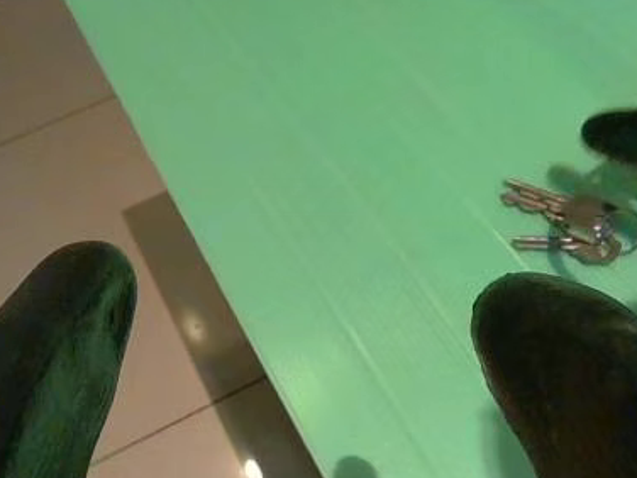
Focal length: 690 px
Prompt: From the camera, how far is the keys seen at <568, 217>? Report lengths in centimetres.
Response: 31.9 cm

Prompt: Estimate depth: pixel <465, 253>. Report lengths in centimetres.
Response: 31.3 cm

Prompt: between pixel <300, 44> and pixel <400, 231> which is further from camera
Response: Pixel <300, 44>

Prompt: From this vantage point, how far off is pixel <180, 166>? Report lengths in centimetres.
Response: 34.9 cm

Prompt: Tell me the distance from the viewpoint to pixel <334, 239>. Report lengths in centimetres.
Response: 32.0 cm

